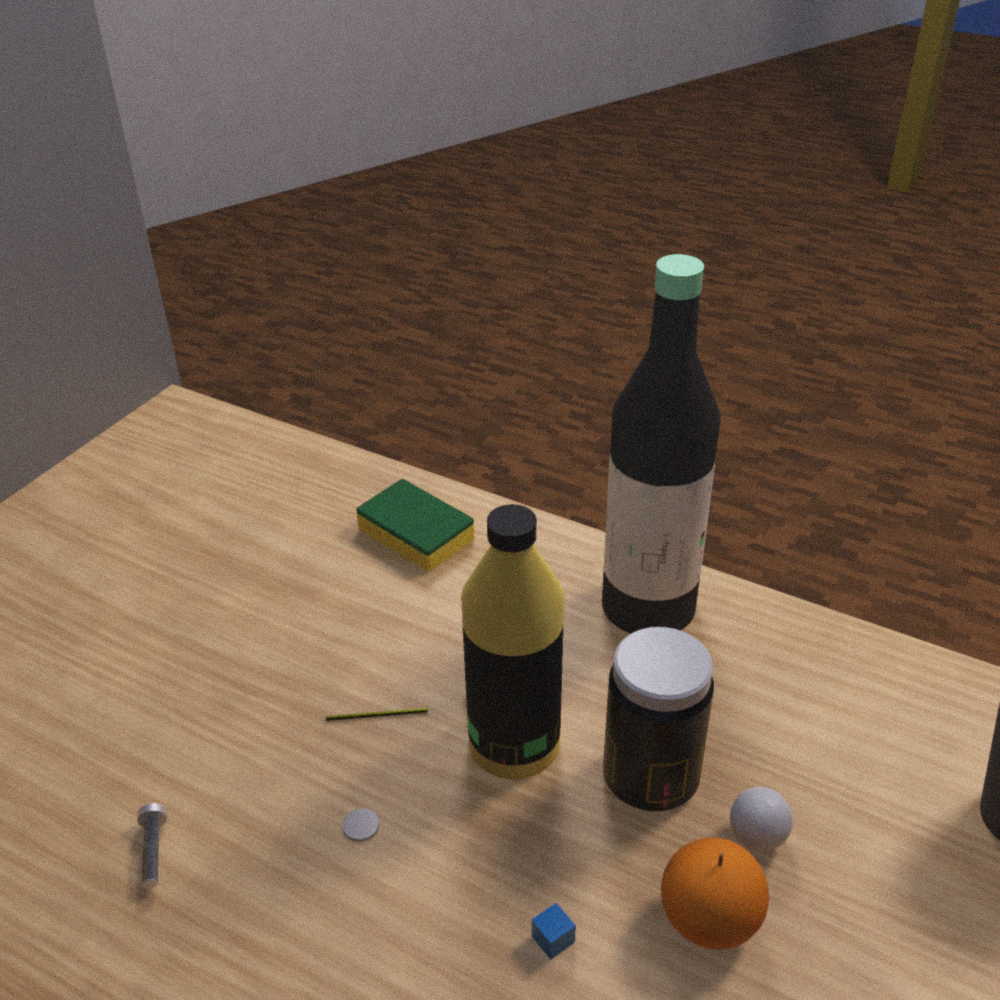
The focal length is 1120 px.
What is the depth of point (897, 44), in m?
4.38
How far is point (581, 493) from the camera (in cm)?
220.5
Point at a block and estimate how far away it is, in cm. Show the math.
Pixel: (553, 930)
Opposite edges: (541, 913), (566, 948)
Size in pixels = √((566 − 541)² + (948 − 913)²) = 43 px
Actual size ≈ 2.5 cm
Depth = focal length × actual size / size in pixels = 1120 × 2.5 / 43 = 65.1 cm
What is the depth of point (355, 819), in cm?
74.7
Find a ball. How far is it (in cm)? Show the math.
Pixel: (761, 819)
Opposite edges: (761, 787), (761, 850)
Size in pixels = 850 − 787 = 63 px
Actual size ≈ 3.9 cm
Depth = focal length × actual size / size in pixels = 1120 × 3.9 / 63 = 69.3 cm
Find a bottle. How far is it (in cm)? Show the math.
Pixel: (661, 466)
Opposite edges: (611, 441), (716, 447)
Size in pixels = √((716 − 611)² + (447 − 441)²) = 105 px
Actual size ≈ 7.3 cm
Depth = focal length × actual size / size in pixels = 1120 × 7.3 / 105 = 77.9 cm
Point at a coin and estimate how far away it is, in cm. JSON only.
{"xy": [360, 824], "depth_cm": 74.4}
